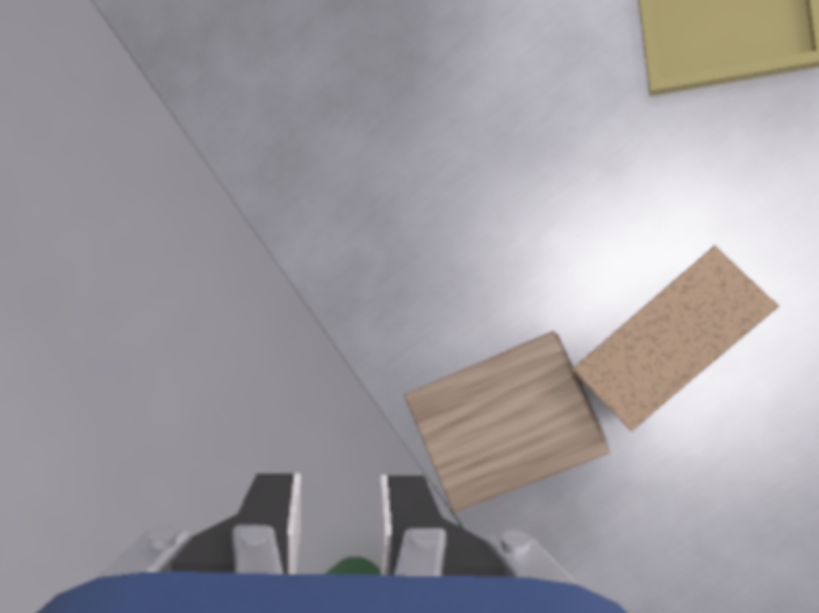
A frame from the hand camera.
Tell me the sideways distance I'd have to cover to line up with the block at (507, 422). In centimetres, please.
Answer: 7.5 centimetres right
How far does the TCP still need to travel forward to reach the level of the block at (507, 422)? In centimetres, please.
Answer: Approx. 19.2 centimetres
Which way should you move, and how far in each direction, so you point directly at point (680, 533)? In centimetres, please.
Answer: 17.5 centimetres right, 16.1 centimetres down
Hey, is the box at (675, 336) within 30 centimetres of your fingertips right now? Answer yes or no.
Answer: Yes
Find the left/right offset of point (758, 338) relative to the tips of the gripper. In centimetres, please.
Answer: 21.3 centimetres right
